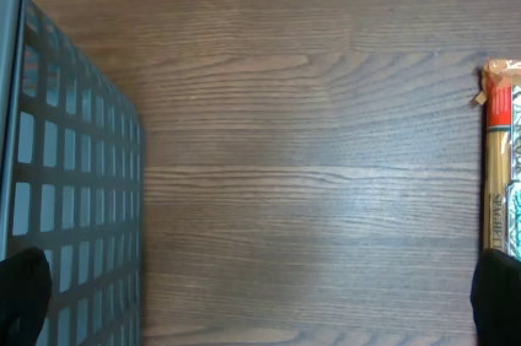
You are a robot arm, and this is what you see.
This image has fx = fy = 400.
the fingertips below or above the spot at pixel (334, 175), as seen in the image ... below
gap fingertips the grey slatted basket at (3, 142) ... 0.124 m
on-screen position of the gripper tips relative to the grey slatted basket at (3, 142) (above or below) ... below
